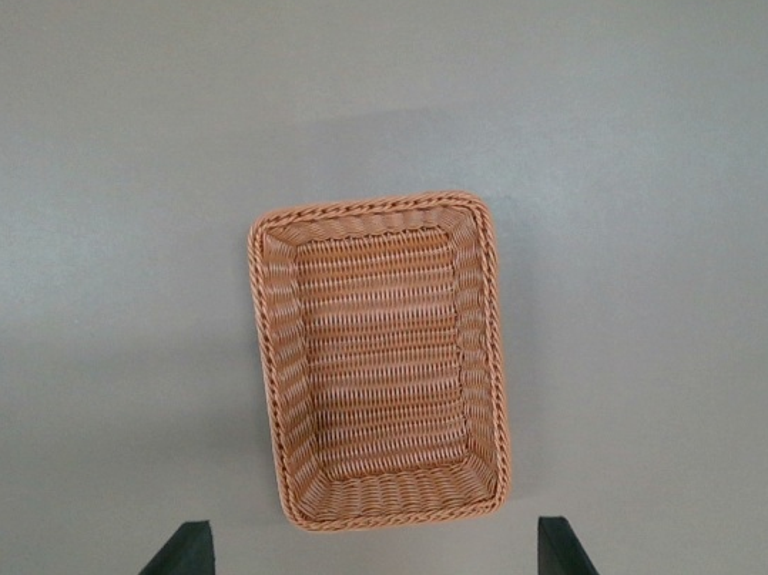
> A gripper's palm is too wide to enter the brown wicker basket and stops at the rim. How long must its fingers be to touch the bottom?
58 mm
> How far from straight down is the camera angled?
5°
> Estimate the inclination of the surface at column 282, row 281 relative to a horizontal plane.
65°
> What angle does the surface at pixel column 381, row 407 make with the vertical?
89°
